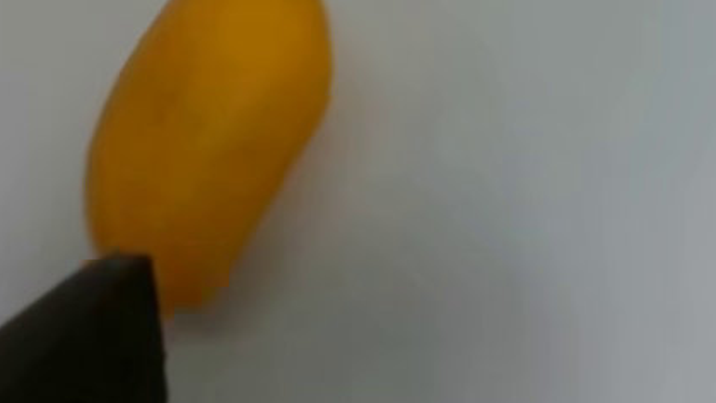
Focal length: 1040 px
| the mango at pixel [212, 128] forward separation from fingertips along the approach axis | 16.0 cm |
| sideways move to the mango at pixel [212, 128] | left 7.8 cm |
